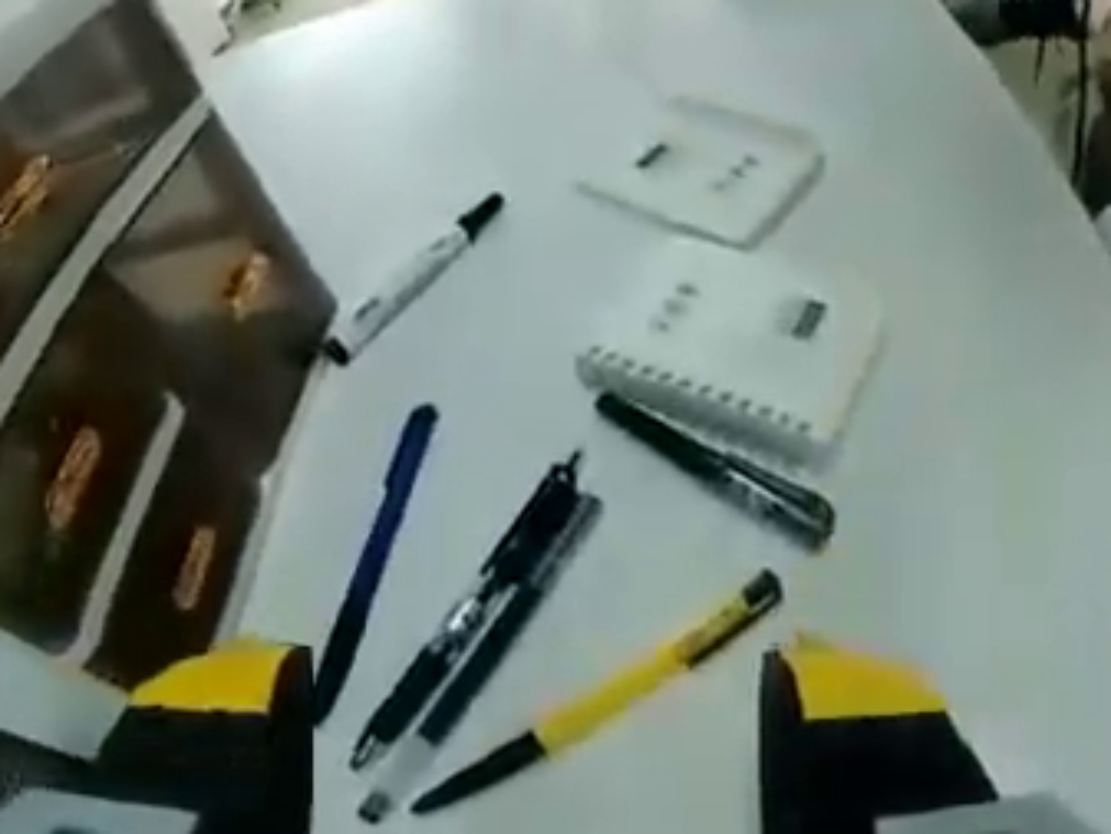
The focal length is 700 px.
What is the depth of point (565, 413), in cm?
27.7
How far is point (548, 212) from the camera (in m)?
0.366
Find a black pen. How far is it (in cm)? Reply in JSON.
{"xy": [542, 515], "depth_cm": 24.3}
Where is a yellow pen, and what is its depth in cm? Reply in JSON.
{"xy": [585, 713], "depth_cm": 19.6}
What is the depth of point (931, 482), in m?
0.211
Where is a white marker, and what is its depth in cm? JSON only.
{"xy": [351, 334], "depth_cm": 33.2}
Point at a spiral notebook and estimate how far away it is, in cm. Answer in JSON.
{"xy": [746, 344], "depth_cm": 26.2}
